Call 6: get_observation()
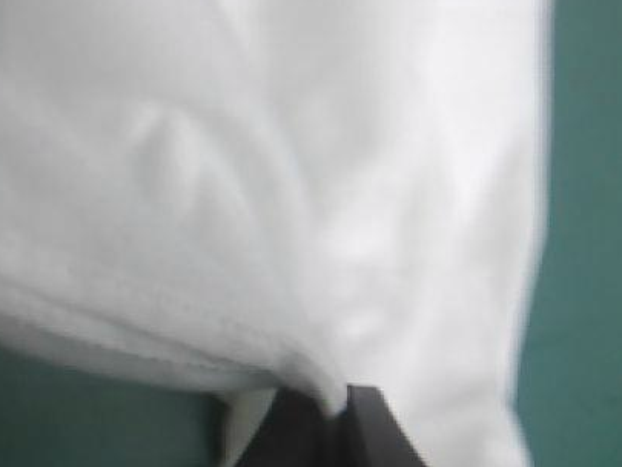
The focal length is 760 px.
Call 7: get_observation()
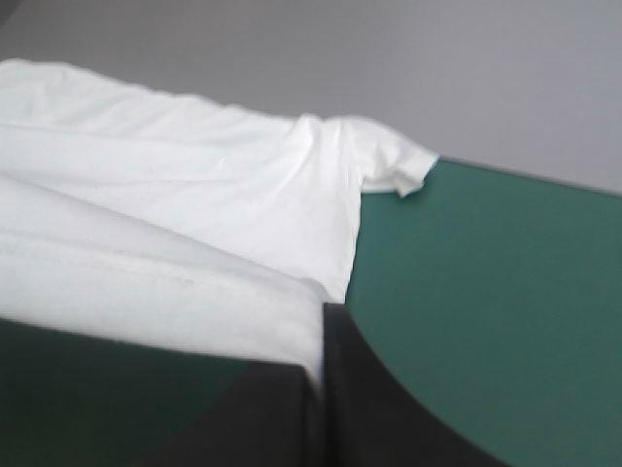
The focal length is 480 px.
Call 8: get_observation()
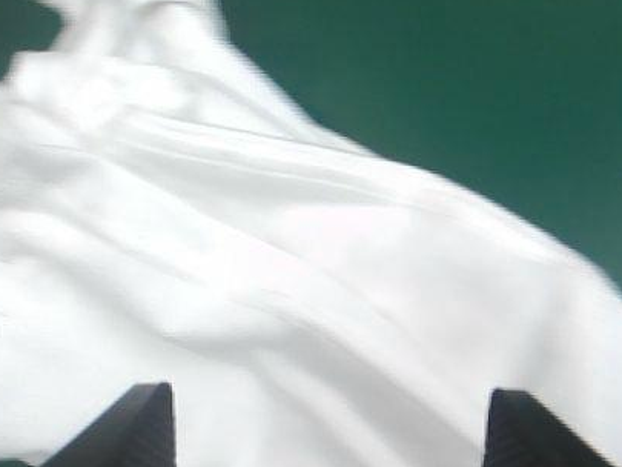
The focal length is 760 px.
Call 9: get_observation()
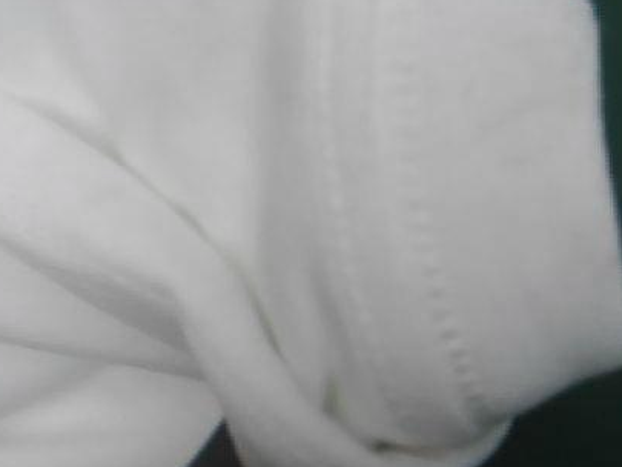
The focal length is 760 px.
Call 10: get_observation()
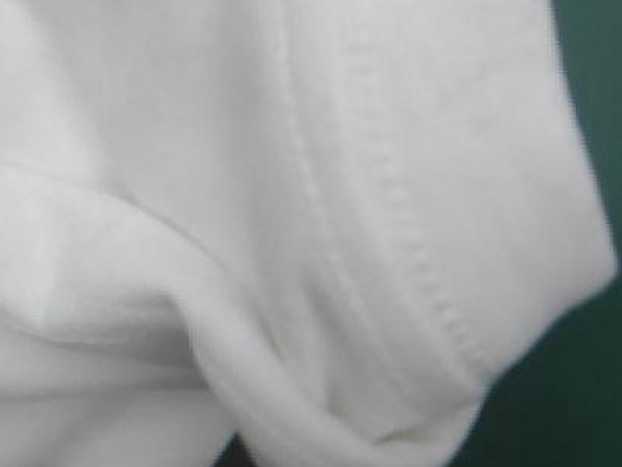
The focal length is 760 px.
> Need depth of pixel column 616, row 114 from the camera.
About 14.3 centimeters
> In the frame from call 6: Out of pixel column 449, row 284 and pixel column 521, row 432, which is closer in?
Pixel column 449, row 284
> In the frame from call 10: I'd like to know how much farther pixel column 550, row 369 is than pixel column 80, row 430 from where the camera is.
About 2.4 centimeters
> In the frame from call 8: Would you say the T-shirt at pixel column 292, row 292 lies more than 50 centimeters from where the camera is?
No
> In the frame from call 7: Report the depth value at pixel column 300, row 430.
About 6.9 centimeters
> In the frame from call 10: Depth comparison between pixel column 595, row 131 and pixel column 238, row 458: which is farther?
Pixel column 595, row 131
